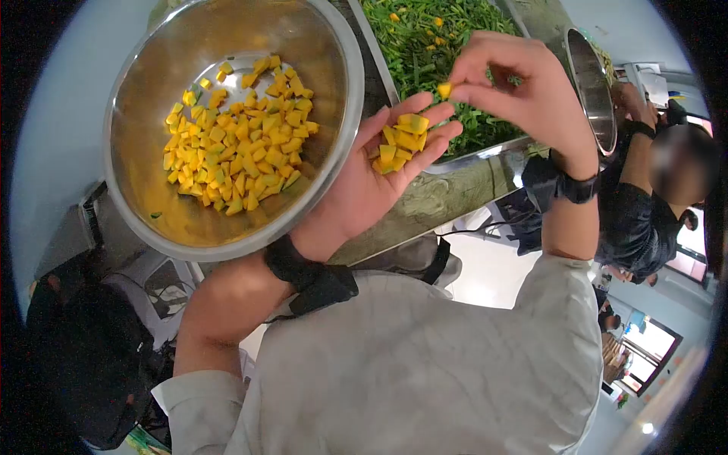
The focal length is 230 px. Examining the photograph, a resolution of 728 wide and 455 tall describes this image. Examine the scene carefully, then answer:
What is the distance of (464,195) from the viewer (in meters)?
0.33

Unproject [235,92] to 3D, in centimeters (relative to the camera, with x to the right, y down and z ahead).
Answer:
(-16.6, -16.5, 22.9)

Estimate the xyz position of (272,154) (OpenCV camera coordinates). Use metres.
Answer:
(-0.098, -0.071, 0.224)

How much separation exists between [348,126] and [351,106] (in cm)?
1.7

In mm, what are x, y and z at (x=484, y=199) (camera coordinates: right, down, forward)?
(193, -37, 347)

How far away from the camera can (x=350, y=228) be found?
236mm

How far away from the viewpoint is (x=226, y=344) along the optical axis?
0.20 meters

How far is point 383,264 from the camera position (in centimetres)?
41.0

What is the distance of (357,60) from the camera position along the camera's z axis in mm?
158

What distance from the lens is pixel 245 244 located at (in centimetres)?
16.9

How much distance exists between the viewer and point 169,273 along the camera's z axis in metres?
0.21

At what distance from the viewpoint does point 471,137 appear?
0.28 meters

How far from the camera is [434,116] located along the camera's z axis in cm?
20.1

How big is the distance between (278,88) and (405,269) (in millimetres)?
351
